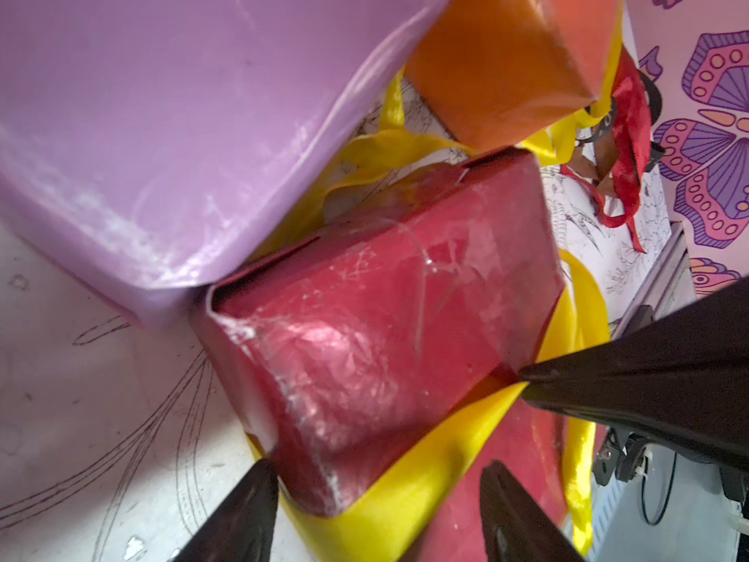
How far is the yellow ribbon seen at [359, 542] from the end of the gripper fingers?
Approximately 1.6 cm

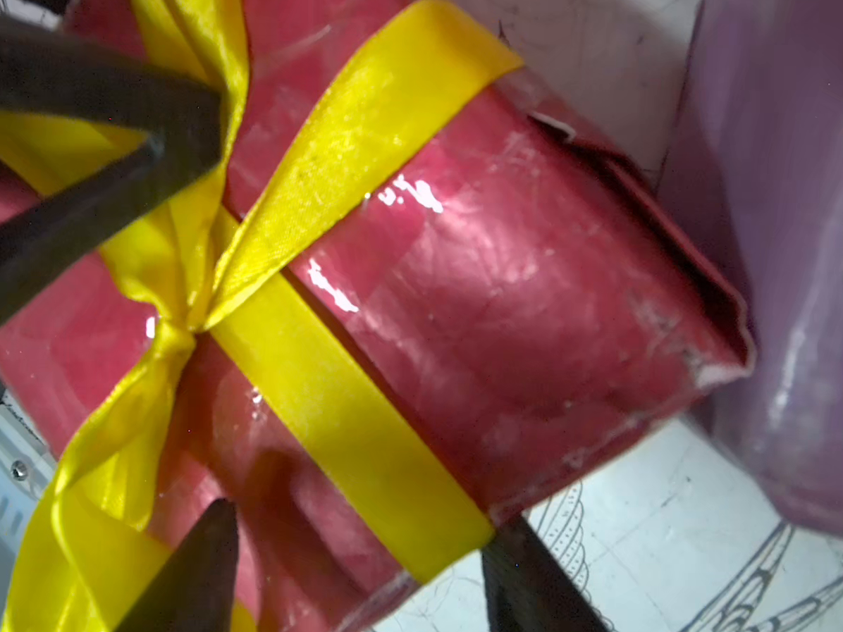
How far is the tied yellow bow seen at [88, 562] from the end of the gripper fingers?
Approximately 5.5 cm

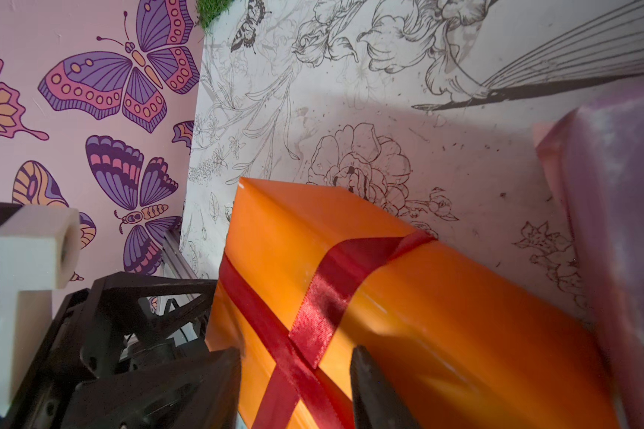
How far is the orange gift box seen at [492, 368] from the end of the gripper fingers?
Approximately 6.2 cm

